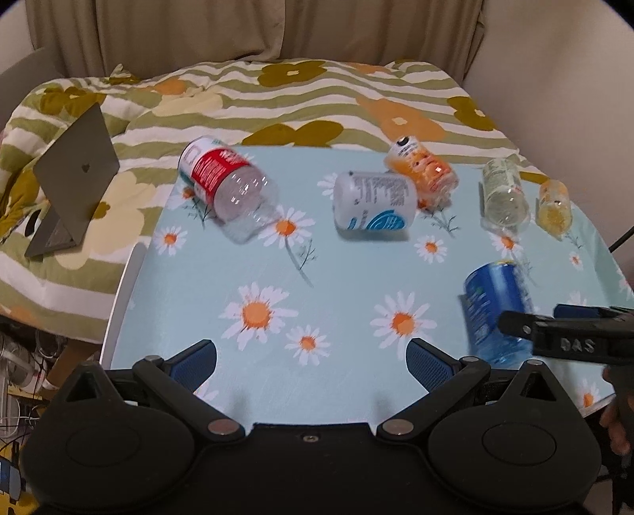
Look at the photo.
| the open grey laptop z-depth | 44.5 cm |
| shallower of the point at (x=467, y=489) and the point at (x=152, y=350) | The point at (x=467, y=489) |
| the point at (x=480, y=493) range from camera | 3.6 cm |
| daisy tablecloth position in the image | (x=276, y=276) |
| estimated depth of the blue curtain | Not visible |
